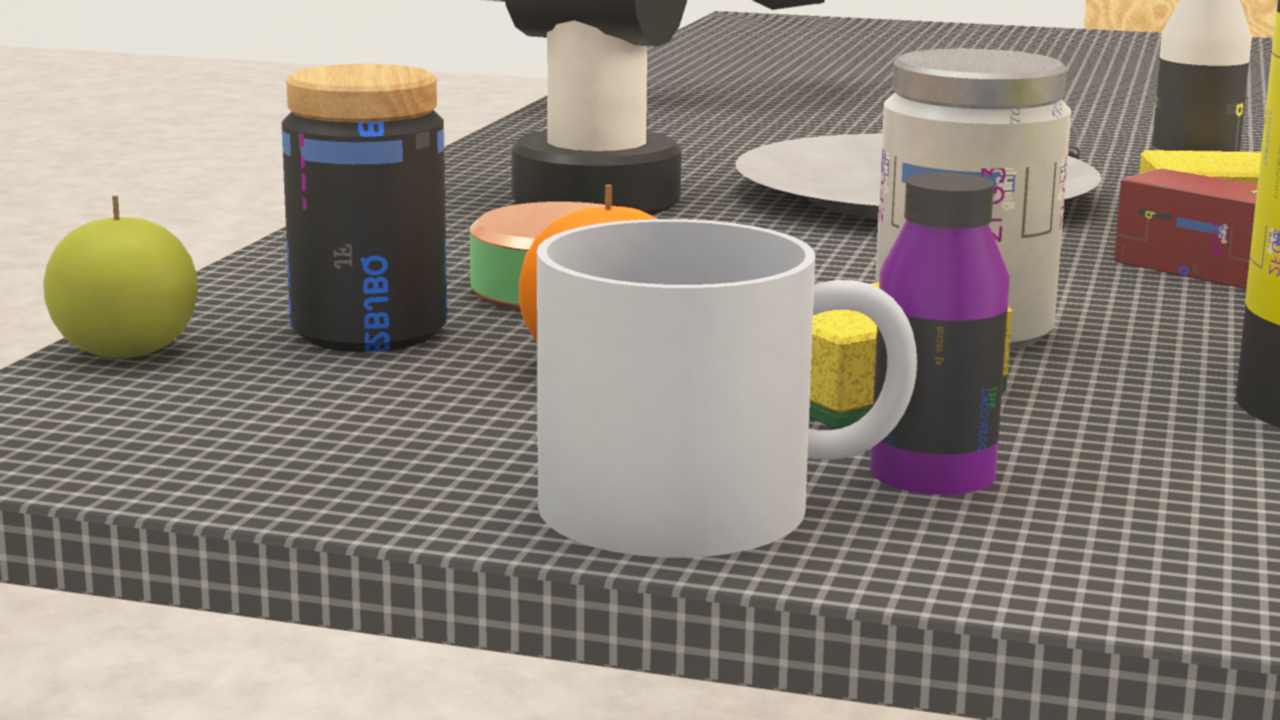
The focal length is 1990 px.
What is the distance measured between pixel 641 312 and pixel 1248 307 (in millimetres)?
290

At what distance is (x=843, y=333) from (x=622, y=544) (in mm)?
157

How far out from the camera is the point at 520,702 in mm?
2029

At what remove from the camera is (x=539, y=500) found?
673 millimetres

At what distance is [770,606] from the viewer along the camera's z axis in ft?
1.99

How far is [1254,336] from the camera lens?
2.544ft

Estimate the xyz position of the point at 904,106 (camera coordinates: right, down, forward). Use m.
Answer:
(0.112, -0.107, 0.843)

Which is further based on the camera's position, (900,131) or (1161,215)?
(1161,215)

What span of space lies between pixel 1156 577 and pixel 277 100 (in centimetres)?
493.2

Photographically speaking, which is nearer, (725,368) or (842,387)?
(725,368)

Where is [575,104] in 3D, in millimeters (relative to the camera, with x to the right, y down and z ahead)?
(-35, -139, 1086)

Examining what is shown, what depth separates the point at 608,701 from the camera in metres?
2.03

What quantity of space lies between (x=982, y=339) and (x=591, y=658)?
6.88 inches

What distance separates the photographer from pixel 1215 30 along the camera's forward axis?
3.615ft

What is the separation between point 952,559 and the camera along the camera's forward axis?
640mm

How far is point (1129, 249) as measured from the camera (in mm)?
1003

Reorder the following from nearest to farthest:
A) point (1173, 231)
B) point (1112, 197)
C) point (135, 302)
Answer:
point (135, 302) < point (1173, 231) < point (1112, 197)

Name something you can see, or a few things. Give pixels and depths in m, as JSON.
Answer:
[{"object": "jar", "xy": [365, 206], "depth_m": 0.823}, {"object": "mug", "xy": [690, 384], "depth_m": 0.621}]
